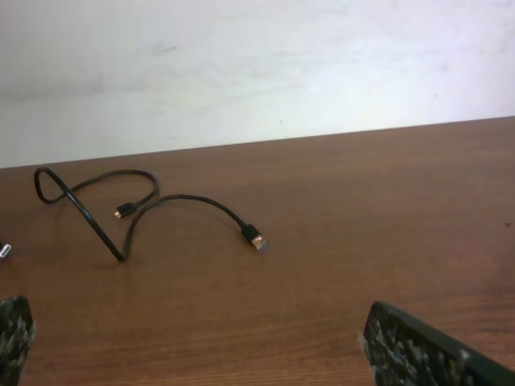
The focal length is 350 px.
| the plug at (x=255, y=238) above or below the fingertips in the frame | above |
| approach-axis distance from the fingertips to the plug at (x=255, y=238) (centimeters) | 25 |
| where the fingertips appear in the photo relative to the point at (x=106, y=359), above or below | above |
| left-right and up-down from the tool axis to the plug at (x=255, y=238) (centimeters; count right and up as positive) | [5, -14] |
